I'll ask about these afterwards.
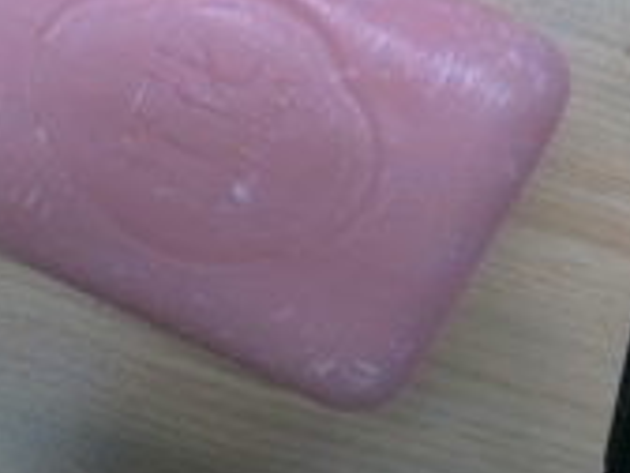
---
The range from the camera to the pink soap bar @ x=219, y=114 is 3.8 inches.
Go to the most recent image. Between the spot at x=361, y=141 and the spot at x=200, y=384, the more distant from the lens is the spot at x=200, y=384.
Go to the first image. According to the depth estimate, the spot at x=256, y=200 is 3.9 inches from the camera.
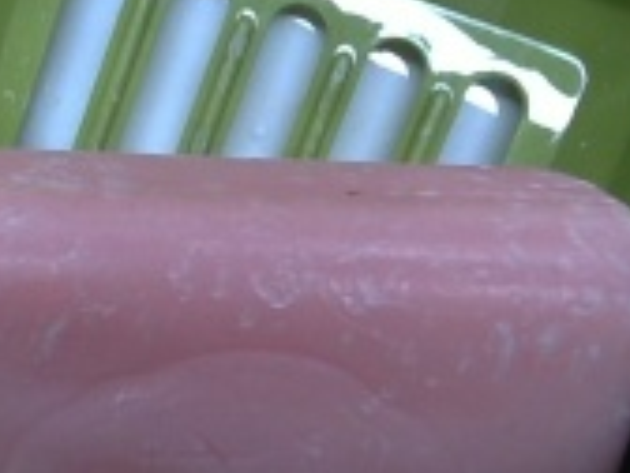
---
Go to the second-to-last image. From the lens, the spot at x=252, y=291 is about 3.9 inches away.
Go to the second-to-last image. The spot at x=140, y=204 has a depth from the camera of 3.8 inches.
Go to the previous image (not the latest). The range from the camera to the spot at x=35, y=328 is 5.0 inches.
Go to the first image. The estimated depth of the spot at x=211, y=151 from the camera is 3.8 inches.
